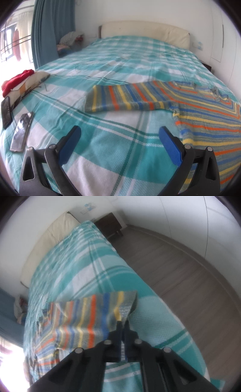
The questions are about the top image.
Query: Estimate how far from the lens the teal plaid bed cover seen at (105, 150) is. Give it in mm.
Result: 141 millimeters
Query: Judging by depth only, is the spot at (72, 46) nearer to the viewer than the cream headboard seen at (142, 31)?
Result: No
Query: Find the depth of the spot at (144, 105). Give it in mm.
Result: 222 millimeters
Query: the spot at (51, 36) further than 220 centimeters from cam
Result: No
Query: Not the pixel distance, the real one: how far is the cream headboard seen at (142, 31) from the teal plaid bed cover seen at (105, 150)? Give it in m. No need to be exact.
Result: 1.64 meters
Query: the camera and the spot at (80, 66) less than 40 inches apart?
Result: Yes
